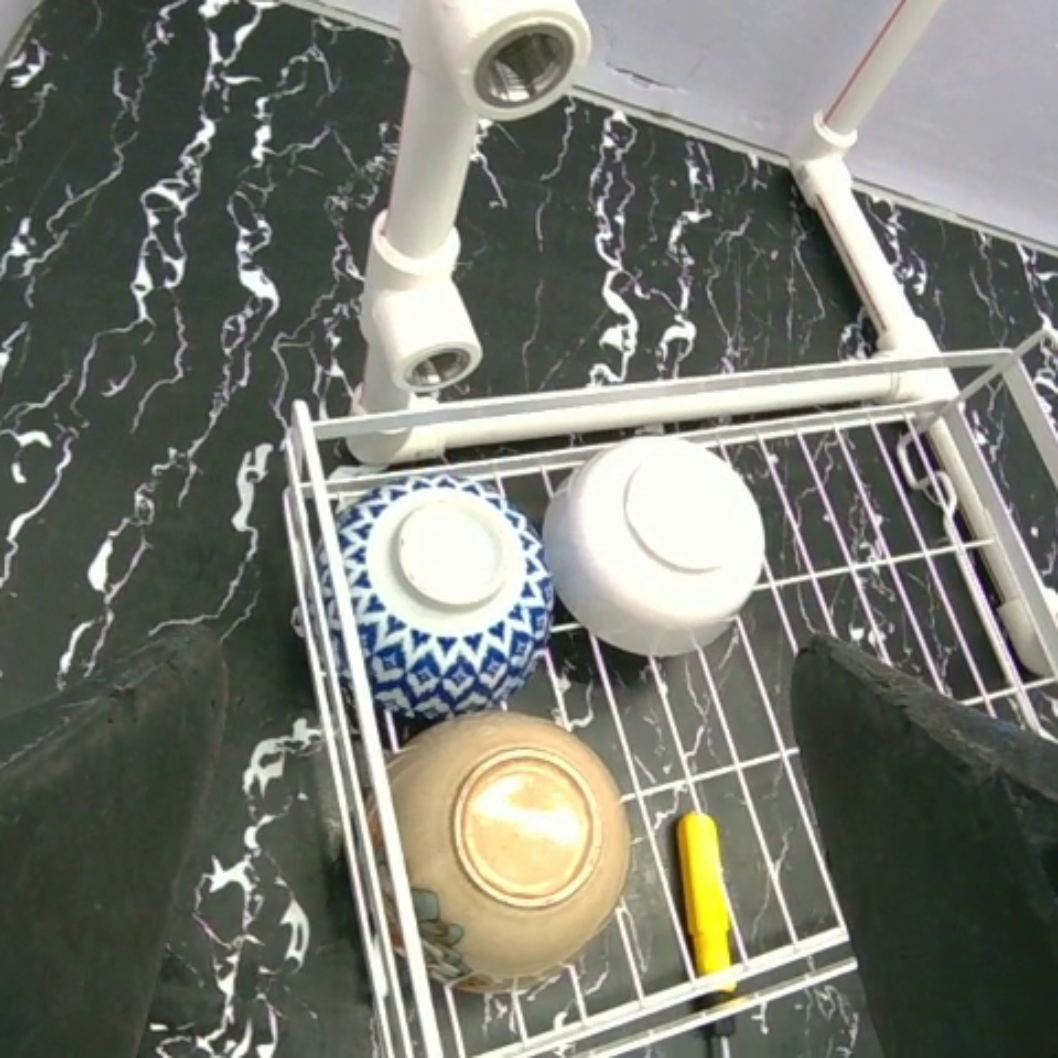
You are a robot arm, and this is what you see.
I'm about to grab the white bowl near <651, 519>. How wide is it, in millimetres? Use a full sentence.
The white bowl near <651, 519> is roughly 99mm across.
In the actual world, the dish rack near <891, 567> is how far from the blue-white patterned bowl near <444, 552>, in millimetres? Use a full sentence.
The blue-white patterned bowl near <444, 552> lies at a distance from the dish rack near <891, 567> of about 315mm.
The white bowl near <651, 519> and the dish rack near <891, 567>: which one is nearer to the camera? Use a full sentence.
Comparing the white bowl near <651, 519> and the dish rack near <891, 567>, the smaller distance from the camera belongs to the white bowl.
